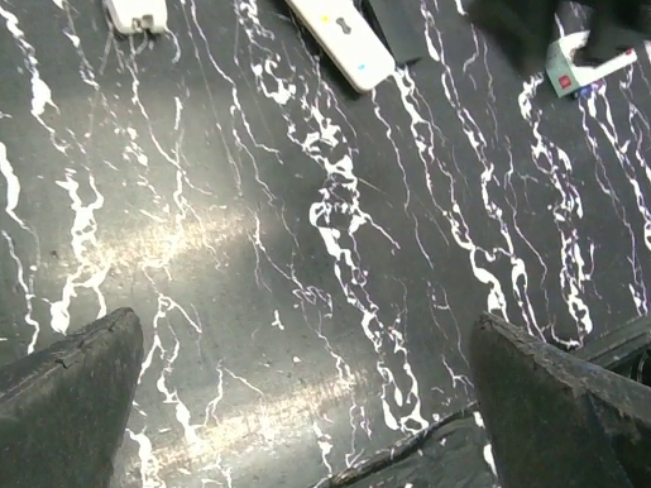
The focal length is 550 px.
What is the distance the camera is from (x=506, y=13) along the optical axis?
0.321m

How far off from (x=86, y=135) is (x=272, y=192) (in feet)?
0.488

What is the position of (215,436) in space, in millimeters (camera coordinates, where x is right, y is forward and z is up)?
(-81, 399, -143)

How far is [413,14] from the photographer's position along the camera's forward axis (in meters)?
0.559

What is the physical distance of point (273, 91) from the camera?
1.559ft

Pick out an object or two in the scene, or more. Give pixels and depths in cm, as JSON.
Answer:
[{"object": "remotes", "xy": [336, 22], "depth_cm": 48.9}]

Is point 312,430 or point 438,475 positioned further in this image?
point 438,475

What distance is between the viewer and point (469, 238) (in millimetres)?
535

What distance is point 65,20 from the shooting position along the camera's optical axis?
411 millimetres

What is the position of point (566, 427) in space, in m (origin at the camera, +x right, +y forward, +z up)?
(0.041, 0.093, -0.031)

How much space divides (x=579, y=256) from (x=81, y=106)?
50.8 cm

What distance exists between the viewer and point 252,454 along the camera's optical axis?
0.408 m

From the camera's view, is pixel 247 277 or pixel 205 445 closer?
pixel 205 445

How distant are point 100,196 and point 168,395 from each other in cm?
15.4

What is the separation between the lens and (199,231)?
1.390 feet

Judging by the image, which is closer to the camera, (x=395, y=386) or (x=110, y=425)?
(x=110, y=425)

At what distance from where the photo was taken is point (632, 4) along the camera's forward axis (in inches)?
10.58

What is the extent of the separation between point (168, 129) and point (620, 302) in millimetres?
506
